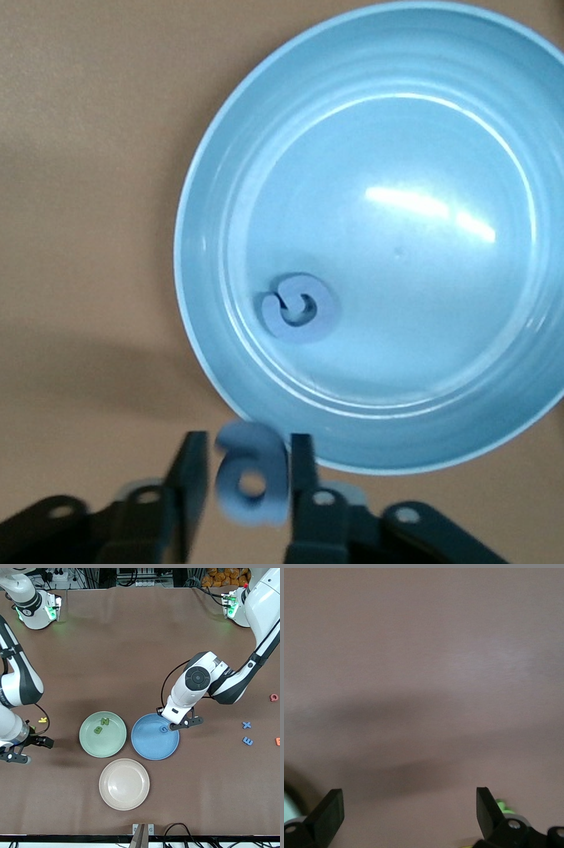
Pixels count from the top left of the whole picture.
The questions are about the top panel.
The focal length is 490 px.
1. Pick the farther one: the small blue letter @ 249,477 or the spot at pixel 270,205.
The spot at pixel 270,205, I'd say.
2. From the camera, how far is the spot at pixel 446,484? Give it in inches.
Looks like 10.1 in.
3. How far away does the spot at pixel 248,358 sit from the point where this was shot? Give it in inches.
The spot at pixel 248,358 sits about 8.5 in away.
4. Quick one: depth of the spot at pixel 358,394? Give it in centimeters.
The spot at pixel 358,394 sits about 23.2 cm away.
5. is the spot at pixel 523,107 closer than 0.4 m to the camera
Yes.
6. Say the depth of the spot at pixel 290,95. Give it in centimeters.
It's 19.6 cm away.
